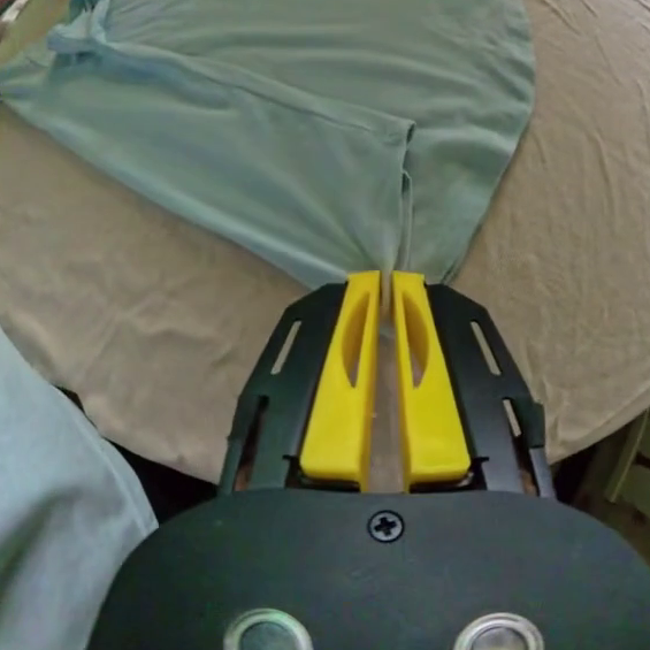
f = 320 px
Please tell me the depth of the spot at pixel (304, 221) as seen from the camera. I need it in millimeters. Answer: Approx. 176 mm
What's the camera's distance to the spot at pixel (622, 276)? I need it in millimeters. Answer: Approx. 153 mm
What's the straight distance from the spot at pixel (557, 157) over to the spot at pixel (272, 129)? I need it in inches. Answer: Approx. 7.5 in
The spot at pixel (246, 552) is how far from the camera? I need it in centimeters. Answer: Approx. 4.7 cm
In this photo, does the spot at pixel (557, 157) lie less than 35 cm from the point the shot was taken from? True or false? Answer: True
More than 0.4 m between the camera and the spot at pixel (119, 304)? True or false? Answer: False
